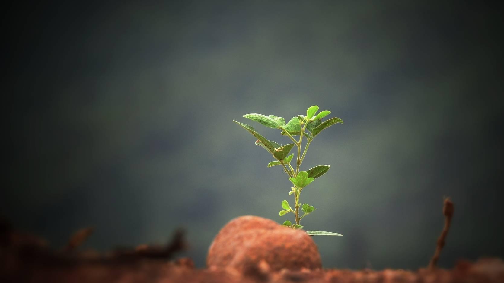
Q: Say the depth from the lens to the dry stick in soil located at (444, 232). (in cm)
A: Looks like 25.0 centimeters.
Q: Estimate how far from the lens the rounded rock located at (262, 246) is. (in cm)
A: Estimated at 24.6 centimeters.
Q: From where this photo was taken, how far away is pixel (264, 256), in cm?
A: Around 24.2 centimeters.
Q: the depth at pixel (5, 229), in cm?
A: 17.9 centimeters or so.
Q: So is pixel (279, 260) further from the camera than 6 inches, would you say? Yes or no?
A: Yes
